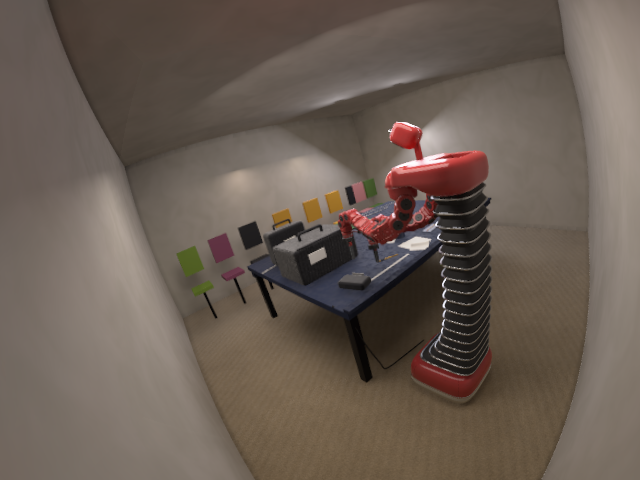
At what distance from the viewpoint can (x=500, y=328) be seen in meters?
1.800

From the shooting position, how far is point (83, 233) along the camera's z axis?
67.1 cm

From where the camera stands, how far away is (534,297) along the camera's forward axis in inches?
76.05

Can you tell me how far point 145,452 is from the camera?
36.4cm

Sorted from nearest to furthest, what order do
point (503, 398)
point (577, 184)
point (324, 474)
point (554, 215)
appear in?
1. point (324, 474)
2. point (503, 398)
3. point (577, 184)
4. point (554, 215)

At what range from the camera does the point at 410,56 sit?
2.230 meters

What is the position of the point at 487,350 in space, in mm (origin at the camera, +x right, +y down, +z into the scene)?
(1100, 726, 1370)

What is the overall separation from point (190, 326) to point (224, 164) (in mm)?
2624

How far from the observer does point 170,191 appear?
11.620 ft

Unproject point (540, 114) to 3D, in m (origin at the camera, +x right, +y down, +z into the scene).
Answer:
(3.157, -1.797, 2.498)

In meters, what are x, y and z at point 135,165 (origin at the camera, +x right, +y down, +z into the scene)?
(-2.789, -1.126, 3.168)

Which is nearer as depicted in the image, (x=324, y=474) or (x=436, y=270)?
(x=324, y=474)

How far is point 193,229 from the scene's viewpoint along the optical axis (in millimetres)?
3809

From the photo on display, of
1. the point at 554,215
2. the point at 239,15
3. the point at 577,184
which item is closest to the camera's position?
the point at 239,15

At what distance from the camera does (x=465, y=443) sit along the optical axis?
1.036 metres

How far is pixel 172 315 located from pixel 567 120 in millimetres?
5692

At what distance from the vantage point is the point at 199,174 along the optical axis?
3.785m

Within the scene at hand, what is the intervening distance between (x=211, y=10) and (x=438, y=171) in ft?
4.389

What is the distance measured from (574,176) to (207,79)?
4.615m

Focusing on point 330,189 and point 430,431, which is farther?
point 330,189

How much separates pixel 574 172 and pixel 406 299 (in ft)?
10.324

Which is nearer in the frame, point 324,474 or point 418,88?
point 324,474

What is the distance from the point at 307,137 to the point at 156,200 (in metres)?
3.017
